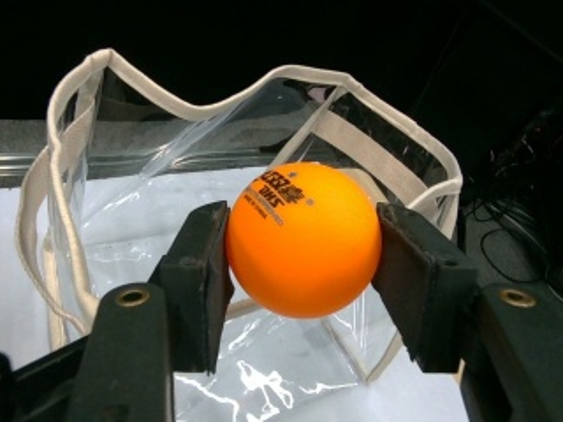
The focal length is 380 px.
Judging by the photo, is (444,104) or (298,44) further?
(444,104)

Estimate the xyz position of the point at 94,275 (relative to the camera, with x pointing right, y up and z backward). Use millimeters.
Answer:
(-170, -58, -342)

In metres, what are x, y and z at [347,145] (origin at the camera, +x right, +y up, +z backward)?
(0.061, 0.061, -0.355)

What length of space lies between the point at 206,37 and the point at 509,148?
1.329m

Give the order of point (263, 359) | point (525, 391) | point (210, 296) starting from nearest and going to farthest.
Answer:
point (525, 391)
point (210, 296)
point (263, 359)

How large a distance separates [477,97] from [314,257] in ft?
4.729

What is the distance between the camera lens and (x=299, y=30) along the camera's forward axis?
113.9cm

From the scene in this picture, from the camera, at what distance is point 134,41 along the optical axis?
100.3cm

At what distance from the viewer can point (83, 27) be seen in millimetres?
934

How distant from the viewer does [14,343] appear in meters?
0.287

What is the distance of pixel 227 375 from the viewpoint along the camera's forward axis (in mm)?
322

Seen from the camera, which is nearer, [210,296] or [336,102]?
[210,296]

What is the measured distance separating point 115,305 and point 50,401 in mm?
17

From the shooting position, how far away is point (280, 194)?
0.073 metres

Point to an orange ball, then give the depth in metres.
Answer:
(303, 240), 0.069 metres

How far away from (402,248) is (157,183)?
389 mm

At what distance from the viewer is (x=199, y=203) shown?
0.431 m

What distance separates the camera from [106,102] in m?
0.245
